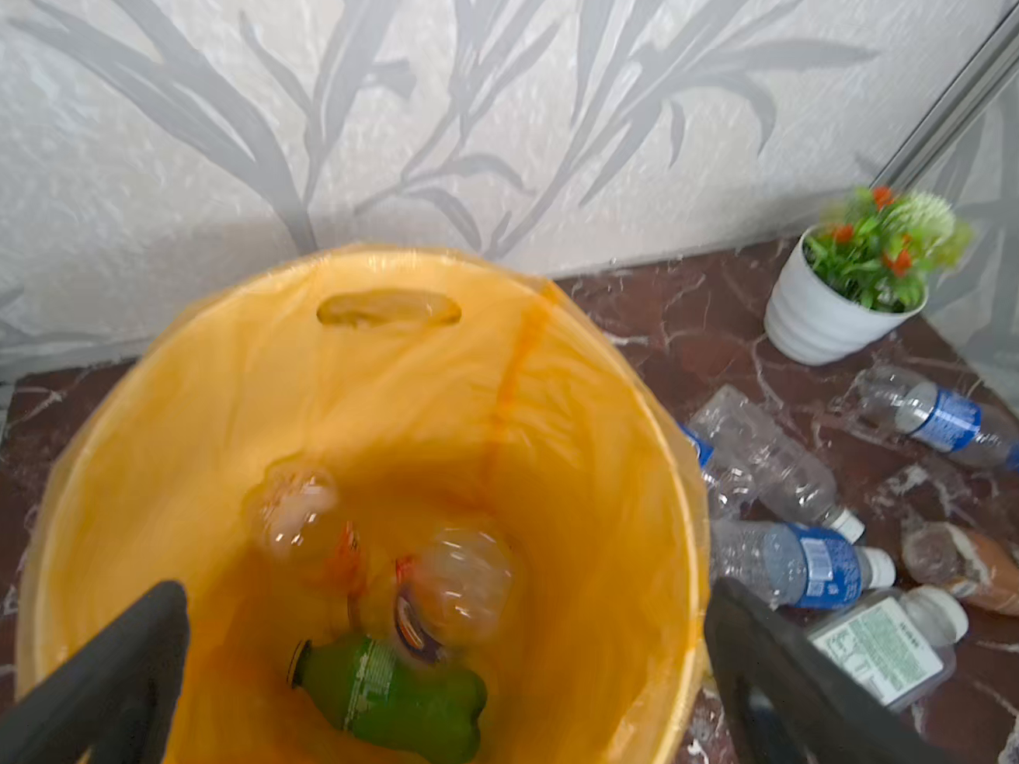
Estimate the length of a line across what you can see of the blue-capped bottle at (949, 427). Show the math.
Actual size ≈ 5.8 cm
Opposite edges: (939, 450), (964, 396)
Size in pixels = √((964 − 939)² + (450 − 396)²) = 60 px
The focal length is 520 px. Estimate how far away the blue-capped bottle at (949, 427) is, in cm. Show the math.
Depth = focal length × actual size ÷ size in pixels = 520 × 5.8 ÷ 60 = 50.3 cm
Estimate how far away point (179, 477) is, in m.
0.291
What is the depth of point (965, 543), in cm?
45.5
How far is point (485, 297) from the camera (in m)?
0.303
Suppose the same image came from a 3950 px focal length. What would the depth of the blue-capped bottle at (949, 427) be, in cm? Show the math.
Depth = focal length × actual size ÷ size in pixels = 3950 × 5.8 ÷ 60 = 381.8 cm
